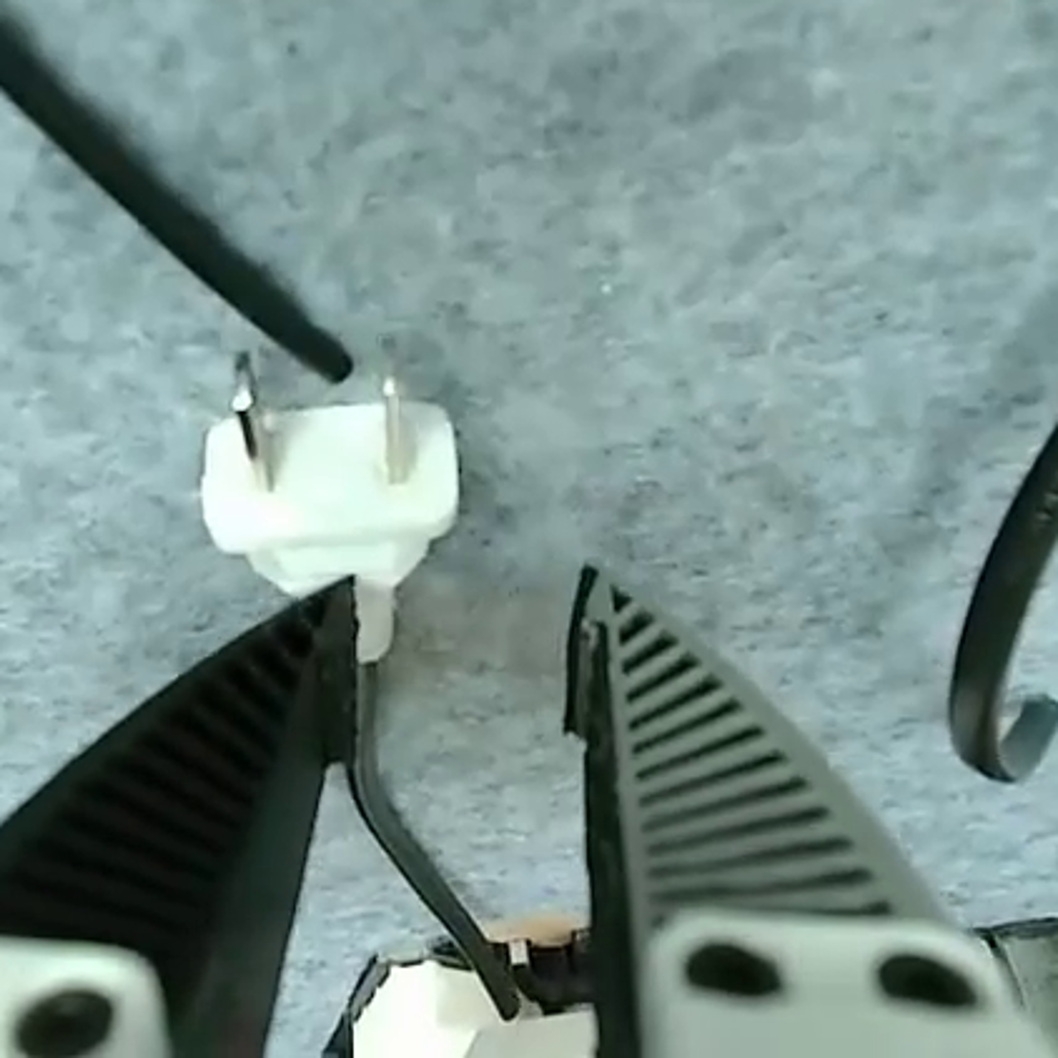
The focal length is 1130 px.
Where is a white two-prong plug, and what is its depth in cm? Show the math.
Pixel: (327, 495)
Opposite edges: (209, 432), (428, 543)
Size in the image = sqrt((428 - 209)^2 + (543 - 432)^2) = 246 px
Physical size ≈ 2.4 cm
Distance = focal length * physical size / size in the image = 1130 * 2.4 / 246 = 11.0 cm
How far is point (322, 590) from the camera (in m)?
0.120
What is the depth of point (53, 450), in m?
0.111
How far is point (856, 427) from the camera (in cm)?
11.8
